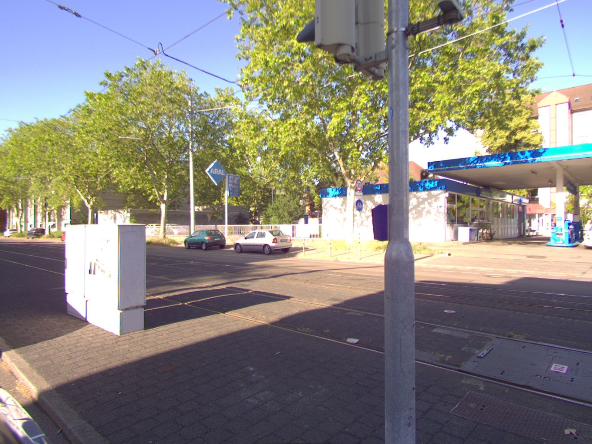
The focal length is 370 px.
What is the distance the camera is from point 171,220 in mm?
49483

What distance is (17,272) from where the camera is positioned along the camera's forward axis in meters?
11.9

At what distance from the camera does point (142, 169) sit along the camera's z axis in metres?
36.1

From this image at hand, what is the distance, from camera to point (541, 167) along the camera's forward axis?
21446 millimetres

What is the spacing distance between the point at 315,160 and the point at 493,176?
1225cm

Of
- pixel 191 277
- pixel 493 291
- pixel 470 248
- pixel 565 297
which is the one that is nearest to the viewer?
pixel 565 297

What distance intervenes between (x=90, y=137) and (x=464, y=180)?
28.6m

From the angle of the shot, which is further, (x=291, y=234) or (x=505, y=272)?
(x=291, y=234)

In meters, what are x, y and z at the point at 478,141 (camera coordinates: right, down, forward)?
(29.83, -12.87, 59.98)

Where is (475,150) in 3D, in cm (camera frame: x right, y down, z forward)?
(2947, -1147, 6018)

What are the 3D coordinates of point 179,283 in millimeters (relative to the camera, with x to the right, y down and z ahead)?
(-2829, 1458, 9034)

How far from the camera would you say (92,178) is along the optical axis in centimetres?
4154

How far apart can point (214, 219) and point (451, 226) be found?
38119 mm

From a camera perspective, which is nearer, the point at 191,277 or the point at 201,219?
the point at 191,277

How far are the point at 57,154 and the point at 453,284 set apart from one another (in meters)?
43.5

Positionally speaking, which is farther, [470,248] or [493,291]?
[470,248]

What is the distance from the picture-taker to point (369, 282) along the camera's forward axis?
355 inches

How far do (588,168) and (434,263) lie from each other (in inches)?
567

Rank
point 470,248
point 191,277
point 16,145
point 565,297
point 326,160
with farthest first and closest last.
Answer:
1. point 16,145
2. point 326,160
3. point 470,248
4. point 191,277
5. point 565,297

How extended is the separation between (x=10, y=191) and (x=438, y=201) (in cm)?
6440

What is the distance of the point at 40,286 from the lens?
8754mm

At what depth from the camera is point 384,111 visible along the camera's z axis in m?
1.86

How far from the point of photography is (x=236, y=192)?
32366mm
